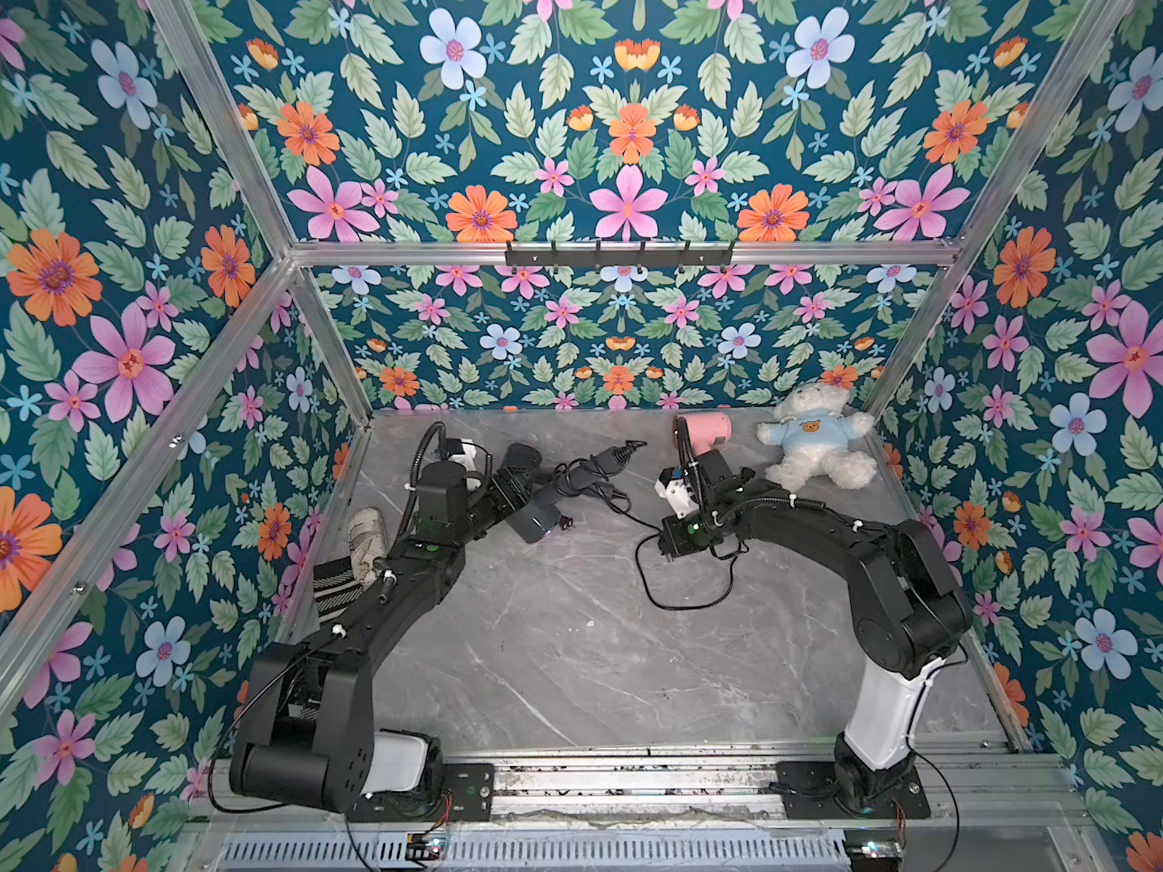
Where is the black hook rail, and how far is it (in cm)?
(554, 258), 93.4 cm
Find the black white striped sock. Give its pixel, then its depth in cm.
(328, 575), 96.2 cm
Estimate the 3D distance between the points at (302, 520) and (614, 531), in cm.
61.1
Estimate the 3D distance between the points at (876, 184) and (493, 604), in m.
0.96
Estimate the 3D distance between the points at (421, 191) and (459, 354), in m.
0.34
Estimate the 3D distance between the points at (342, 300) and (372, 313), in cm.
5.8
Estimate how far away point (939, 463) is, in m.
1.04
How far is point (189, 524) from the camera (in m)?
0.76
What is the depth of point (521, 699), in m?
0.84
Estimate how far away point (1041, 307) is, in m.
0.81
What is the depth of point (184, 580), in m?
0.75
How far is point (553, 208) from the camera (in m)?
0.90
